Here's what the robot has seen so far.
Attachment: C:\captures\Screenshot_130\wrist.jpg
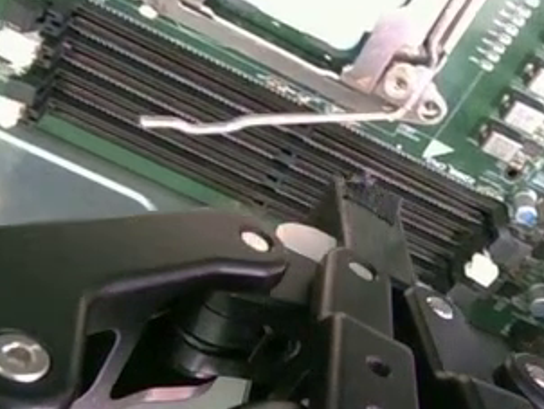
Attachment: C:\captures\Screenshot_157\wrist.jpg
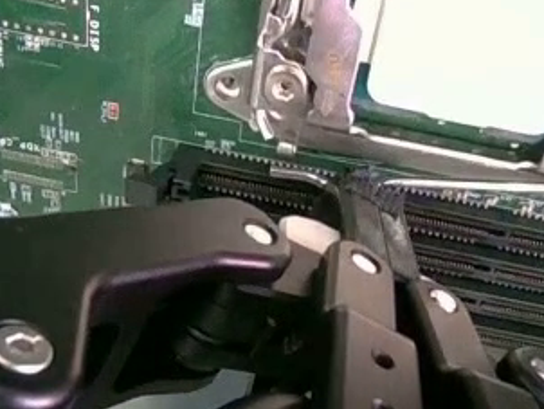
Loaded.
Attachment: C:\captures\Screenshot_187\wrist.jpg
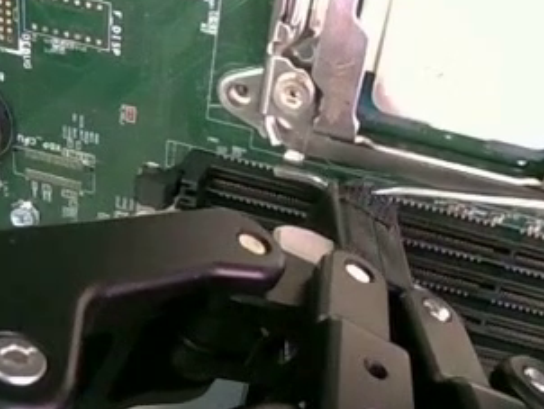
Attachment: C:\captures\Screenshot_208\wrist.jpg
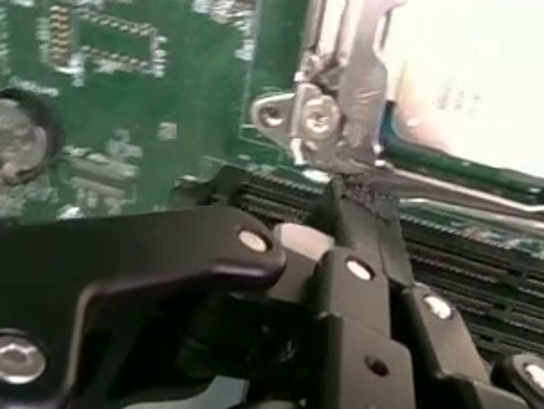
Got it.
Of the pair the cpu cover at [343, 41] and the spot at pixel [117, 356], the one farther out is the cpu cover at [343, 41].
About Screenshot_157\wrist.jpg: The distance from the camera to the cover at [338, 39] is 13.8 centimetres.
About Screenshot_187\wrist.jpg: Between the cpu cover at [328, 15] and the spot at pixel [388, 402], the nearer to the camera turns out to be the spot at pixel [388, 402].
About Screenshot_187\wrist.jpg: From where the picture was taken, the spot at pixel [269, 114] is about 15.5 centimetres away.
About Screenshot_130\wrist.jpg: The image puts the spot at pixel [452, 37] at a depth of 18.2 centimetres.
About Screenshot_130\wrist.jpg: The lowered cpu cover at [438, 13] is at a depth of 17.9 centimetres.
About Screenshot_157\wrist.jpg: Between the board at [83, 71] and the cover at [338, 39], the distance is 5.6 centimetres.
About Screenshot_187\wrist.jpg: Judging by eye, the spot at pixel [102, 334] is 9.5 centimetres from the camera.
